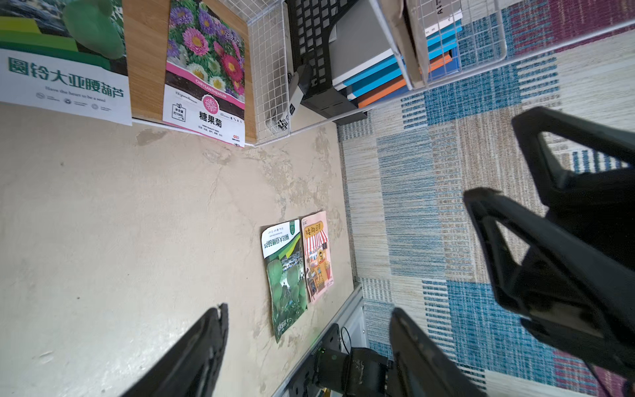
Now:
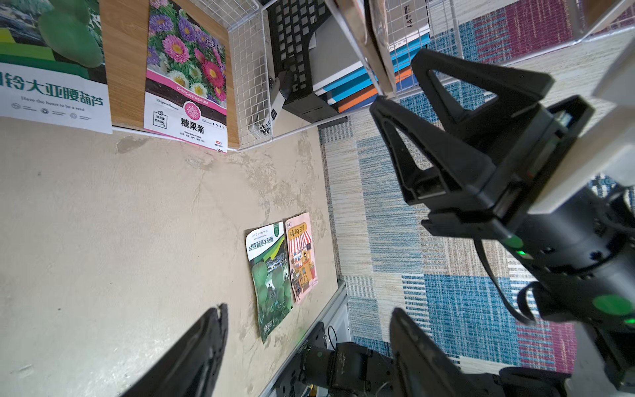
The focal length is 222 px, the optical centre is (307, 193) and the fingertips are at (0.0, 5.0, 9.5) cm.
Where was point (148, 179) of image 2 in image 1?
[167, 172]
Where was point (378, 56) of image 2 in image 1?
[409, 38]
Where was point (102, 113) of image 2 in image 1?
[123, 105]
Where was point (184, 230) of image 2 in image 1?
[200, 224]
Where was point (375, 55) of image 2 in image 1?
[406, 37]
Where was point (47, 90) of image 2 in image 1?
[70, 81]
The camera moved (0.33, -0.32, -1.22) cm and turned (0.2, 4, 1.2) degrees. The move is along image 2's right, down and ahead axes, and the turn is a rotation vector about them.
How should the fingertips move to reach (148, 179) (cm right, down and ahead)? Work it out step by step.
Match in image 1: (167, 172)
Lens distortion: small
Corrected for the turn = (167, 172) rotated by (-0.2, -4, -1.2) degrees = (144, 175)
Shift in x = 144 - 148 = -4 px, too small to triangulate
Estimated depth ~ 25.3 cm
Right of the camera ~ -18.0 cm
Down from the camera ~ -1.4 cm
From the fingertips = (right, down, depth) - fingertips = (-18.0, -1.4, 25.3) - (0.0, 5.0, 9.5) = (-18.0, -6.4, 15.8) cm
Between the fingers? no
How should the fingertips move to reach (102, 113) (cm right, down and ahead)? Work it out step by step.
Match in image 1: (123, 105)
Lens distortion: small
Corrected for the turn = (123, 105) rotated by (-0.2, -4, -1.2) degrees = (94, 105)
Shift in x = 94 - 102 = -8 px, too small to triangulate
Estimated depth ~ 21.2 cm
Right of the camera ~ -19.6 cm
Down from the camera ~ -7.1 cm
From the fingertips = (right, down, depth) - fingertips = (-19.6, -7.1, 21.2) - (0.0, 5.0, 9.5) = (-19.6, -12.1, 11.7) cm
Between the fingers? no
